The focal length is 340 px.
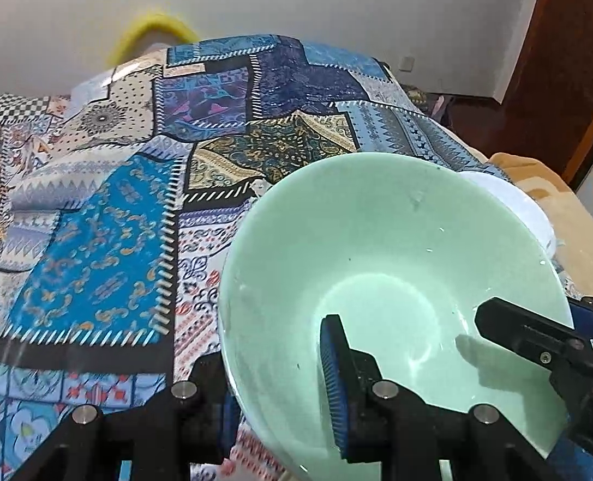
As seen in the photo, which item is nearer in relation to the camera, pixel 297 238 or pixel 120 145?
pixel 297 238

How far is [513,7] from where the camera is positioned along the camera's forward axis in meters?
1.383

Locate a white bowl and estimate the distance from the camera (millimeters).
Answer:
[521, 206], 332 millimeters

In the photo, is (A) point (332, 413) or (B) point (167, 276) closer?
(A) point (332, 413)

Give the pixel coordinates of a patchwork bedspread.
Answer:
[112, 249]

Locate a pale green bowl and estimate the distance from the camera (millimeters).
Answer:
(395, 271), 151 millimeters

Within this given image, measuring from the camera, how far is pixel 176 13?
1064 millimetres

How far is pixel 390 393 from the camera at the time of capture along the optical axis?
75 millimetres

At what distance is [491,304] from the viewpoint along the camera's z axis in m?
0.122

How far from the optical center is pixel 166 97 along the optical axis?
0.560 meters

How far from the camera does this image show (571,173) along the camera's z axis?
100.2 cm

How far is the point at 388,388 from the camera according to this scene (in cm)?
7.7

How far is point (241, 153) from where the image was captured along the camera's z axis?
0.407 m

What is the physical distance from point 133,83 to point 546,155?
2.149 m

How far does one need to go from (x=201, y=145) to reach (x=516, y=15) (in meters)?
2.267

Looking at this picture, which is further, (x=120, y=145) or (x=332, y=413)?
(x=120, y=145)

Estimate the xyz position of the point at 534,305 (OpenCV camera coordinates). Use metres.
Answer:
(0.109, 0.030, 0.123)

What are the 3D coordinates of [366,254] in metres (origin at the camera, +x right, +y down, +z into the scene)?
(0.031, 0.006, 0.148)

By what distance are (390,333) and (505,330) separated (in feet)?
0.169

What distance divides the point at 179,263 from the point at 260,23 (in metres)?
1.325
